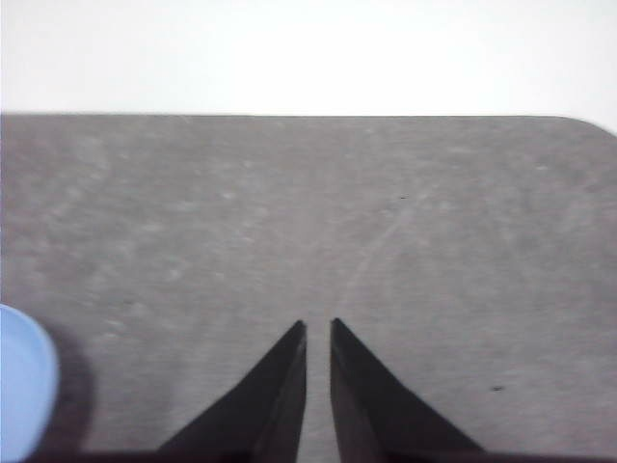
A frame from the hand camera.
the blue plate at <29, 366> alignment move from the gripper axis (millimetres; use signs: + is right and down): [-168, 94]
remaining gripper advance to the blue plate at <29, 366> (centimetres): 10.5
